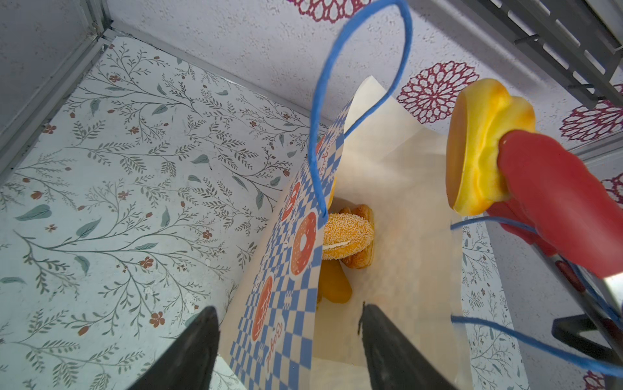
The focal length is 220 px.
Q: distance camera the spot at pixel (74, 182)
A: Roughly 32.2 centimetres.
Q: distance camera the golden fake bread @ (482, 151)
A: Roughly 14.4 centimetres.
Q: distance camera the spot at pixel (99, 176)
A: Roughly 33.7 centimetres.
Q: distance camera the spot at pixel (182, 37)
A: Roughly 47.9 centimetres.
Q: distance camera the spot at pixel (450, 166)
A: Roughly 16.7 centimetres.
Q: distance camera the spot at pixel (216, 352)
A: Roughly 7.4 centimetres.
